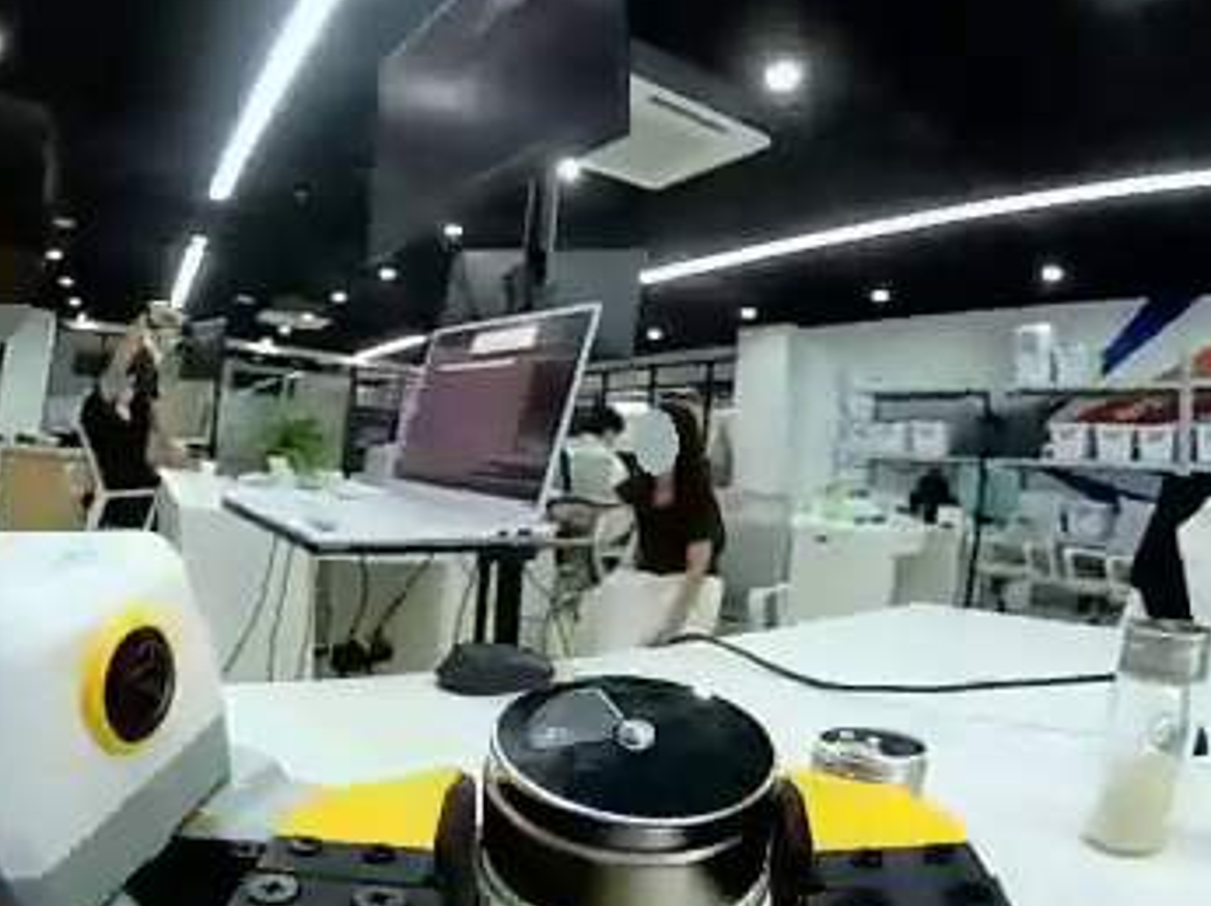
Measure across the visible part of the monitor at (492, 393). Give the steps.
Real size ~ 21.4 cm
Edges: (465, 492), (513, 320)
Size in the image = sqrt((513 - 465)**2 + (492 - 320)**2) = 179 px
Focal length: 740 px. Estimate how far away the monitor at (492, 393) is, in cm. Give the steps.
Distance from the camera = focal length * real size / size in the image = 740 * 21.4 / 179 = 88.5 cm
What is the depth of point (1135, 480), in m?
4.084
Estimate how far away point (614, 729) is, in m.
0.112
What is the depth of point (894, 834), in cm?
8.2
